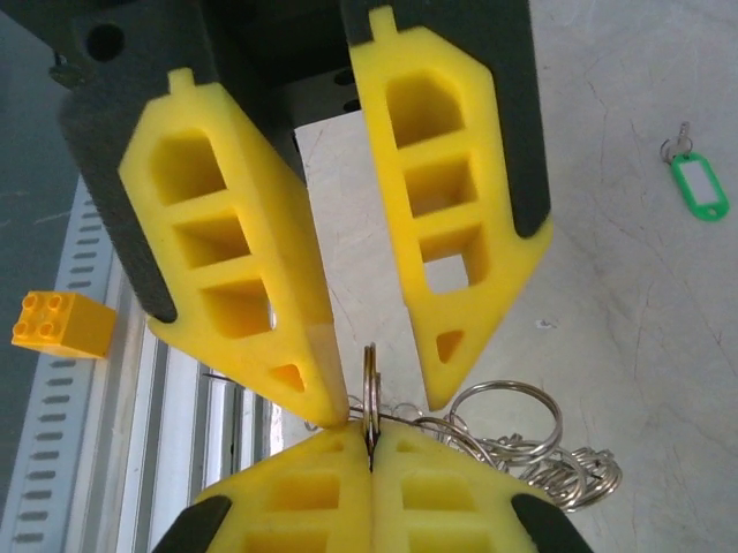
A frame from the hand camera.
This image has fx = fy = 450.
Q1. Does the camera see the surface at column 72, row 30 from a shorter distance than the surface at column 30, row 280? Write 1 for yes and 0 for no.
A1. 1

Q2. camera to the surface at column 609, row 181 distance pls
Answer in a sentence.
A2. The depth at the surface at column 609, row 181 is 29.0 centimetres.

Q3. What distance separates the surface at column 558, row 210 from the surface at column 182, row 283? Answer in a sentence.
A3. The real-world distance between the surface at column 558, row 210 and the surface at column 182, row 283 is approximately 26.6 centimetres.

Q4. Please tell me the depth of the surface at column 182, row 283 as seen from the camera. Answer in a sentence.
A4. The camera is separated from the surface at column 182, row 283 by 7.4 centimetres.

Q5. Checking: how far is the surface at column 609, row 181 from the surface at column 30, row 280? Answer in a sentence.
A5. Taking depth into account, the surface at column 609, row 181 and the surface at column 30, row 280 are 39.8 centimetres apart.

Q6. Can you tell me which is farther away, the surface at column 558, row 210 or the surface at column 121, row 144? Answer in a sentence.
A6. Comparing the surface at column 121, row 144 and the surface at column 558, row 210, the more distant object is the surface at column 558, row 210.

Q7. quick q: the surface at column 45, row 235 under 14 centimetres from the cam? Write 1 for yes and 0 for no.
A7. 0

